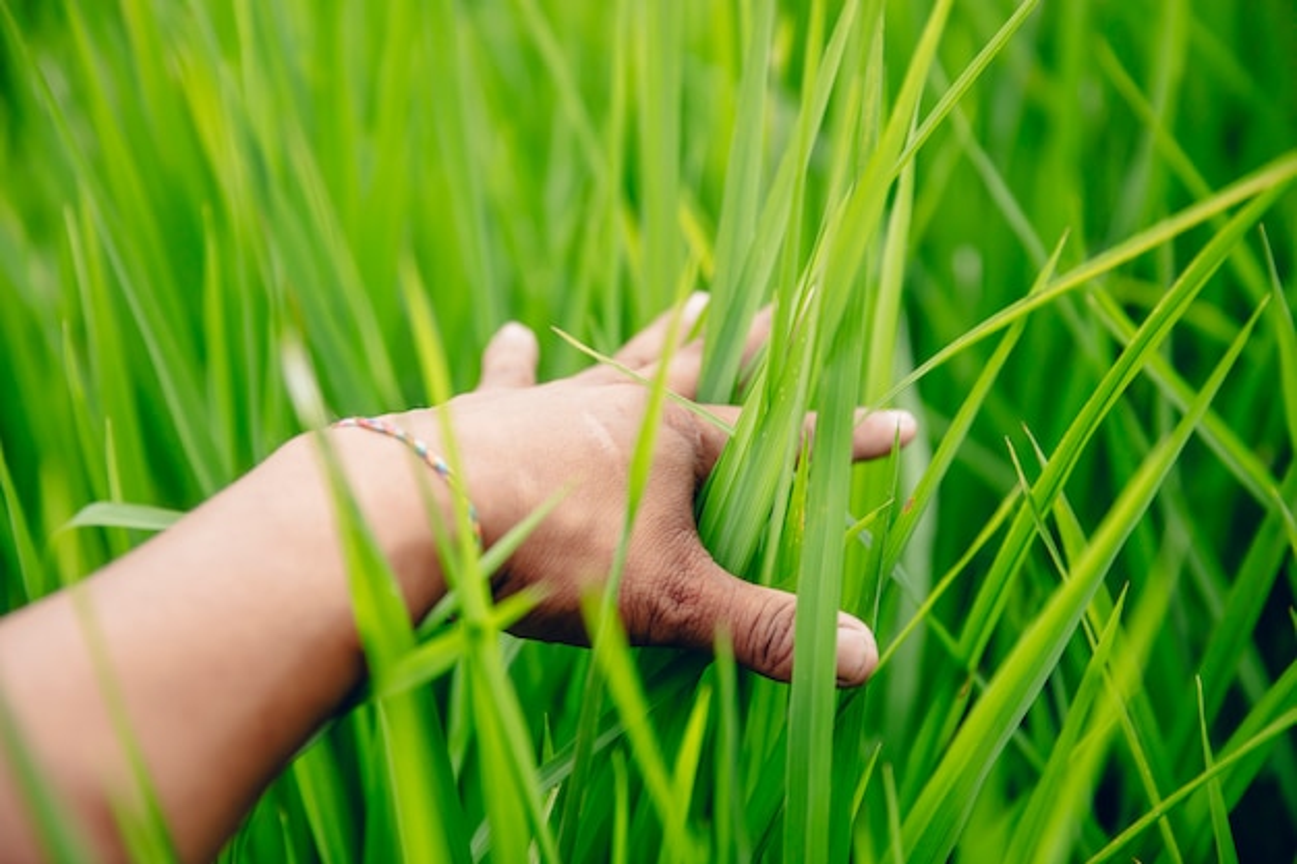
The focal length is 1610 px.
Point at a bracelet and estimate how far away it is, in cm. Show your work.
Location: (421, 454)
Edge pixels: (344, 417), (481, 523)
Span in the image = sqrt((481 - 344)**2 + (523 - 417)**2) = 173 px
Physical span ~ 5.3 cm
Depth = focal length * physical span / span in the image = 1610 * 5.3 / 173 = 49.3 cm
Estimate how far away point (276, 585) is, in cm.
43.9
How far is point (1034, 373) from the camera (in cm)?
68.1
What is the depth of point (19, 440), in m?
0.67
